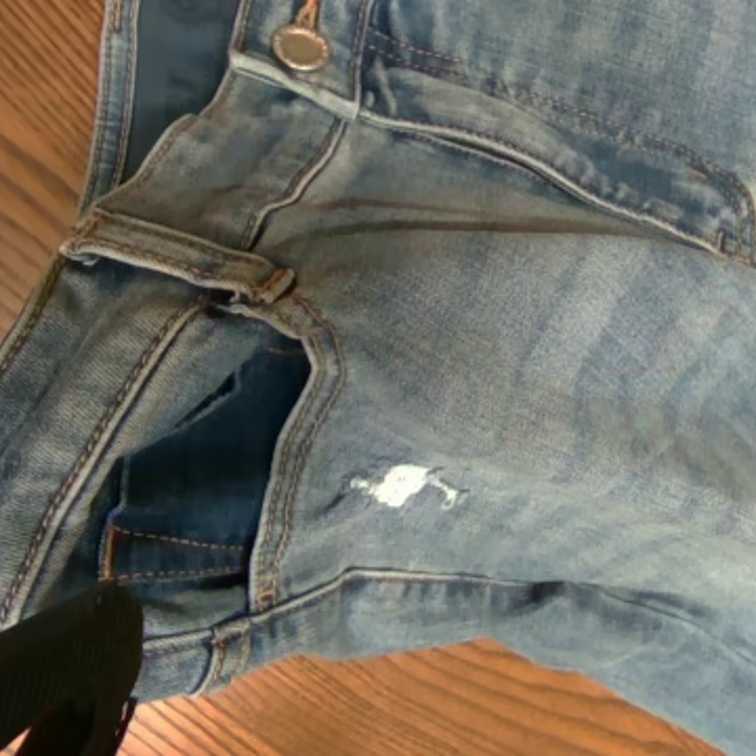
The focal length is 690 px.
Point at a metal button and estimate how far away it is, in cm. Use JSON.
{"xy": [301, 45], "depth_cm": 22.1}
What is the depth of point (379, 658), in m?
0.290
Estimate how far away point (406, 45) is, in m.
0.231
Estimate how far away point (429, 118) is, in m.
0.240
